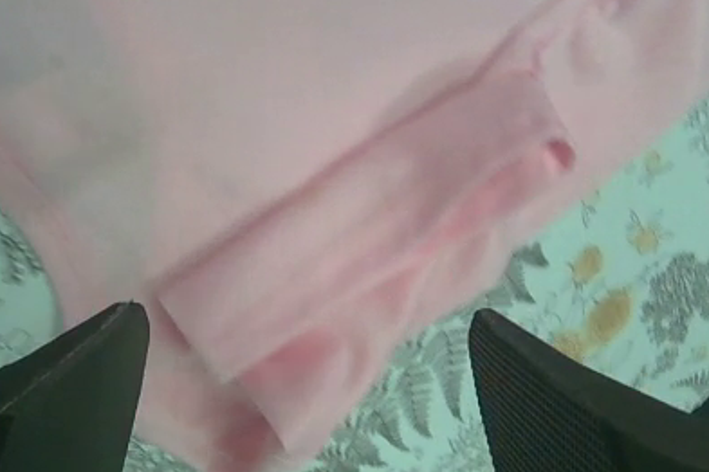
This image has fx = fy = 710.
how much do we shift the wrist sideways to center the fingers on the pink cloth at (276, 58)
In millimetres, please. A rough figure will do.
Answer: left: 10
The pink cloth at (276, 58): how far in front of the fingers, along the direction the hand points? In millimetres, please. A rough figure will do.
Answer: 117
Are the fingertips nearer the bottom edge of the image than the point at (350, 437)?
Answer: no
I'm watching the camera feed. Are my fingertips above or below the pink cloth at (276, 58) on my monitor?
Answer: below
